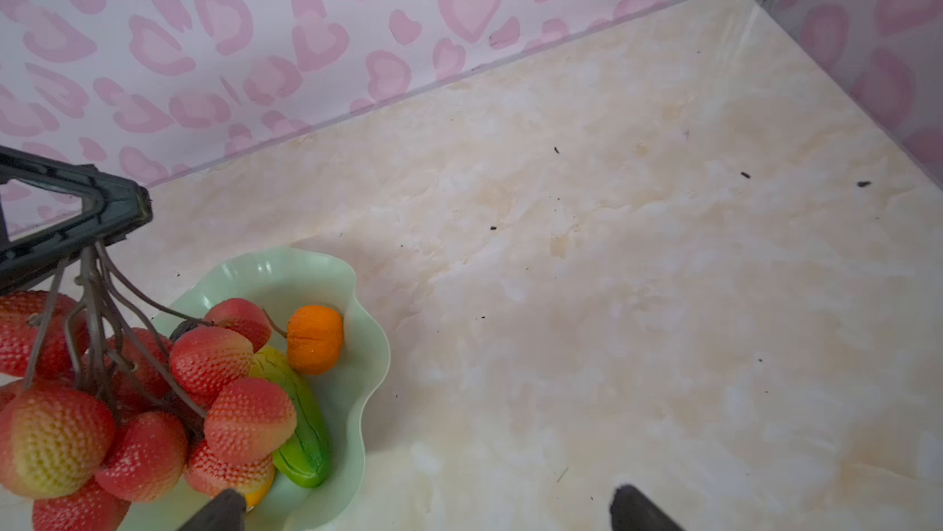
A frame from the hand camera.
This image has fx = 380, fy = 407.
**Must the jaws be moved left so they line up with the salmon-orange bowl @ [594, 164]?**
Not in the image

